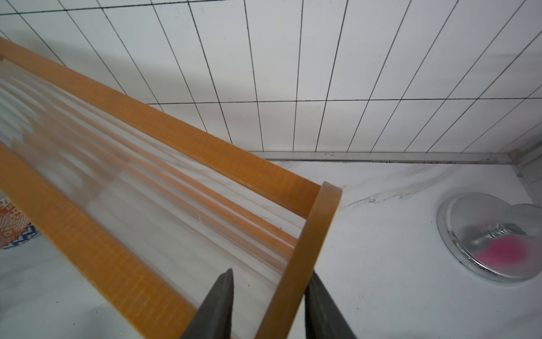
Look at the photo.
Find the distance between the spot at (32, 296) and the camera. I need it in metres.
0.363
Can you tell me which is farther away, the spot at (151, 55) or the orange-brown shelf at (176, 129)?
spot at (151, 55)
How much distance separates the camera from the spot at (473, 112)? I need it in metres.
0.389
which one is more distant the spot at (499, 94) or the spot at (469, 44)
spot at (499, 94)
